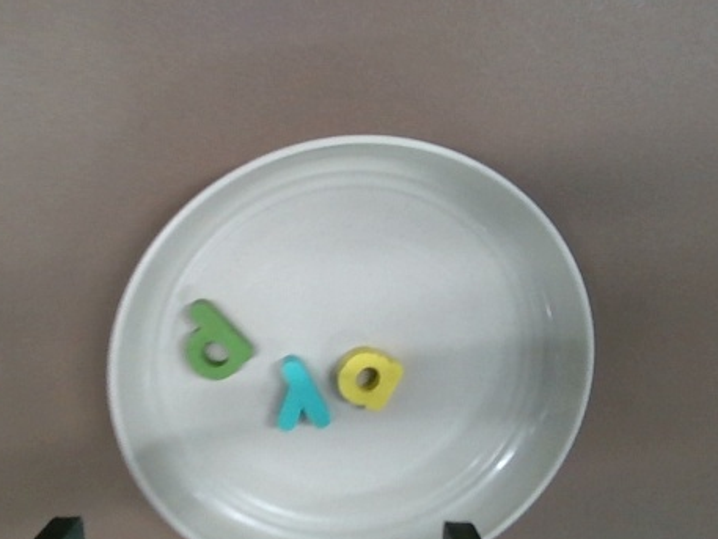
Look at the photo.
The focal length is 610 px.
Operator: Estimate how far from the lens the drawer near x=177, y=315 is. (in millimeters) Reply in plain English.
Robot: The camera can't see the drawer from here.
Operator: Judging from the image, how far is the point at x=159, y=392 from the beige plate near x=494, y=234 (millimeters)? Reply in plain English.
Robot: The point at x=159, y=392 and the beige plate near x=494, y=234 sit about 153 millimeters from each other.
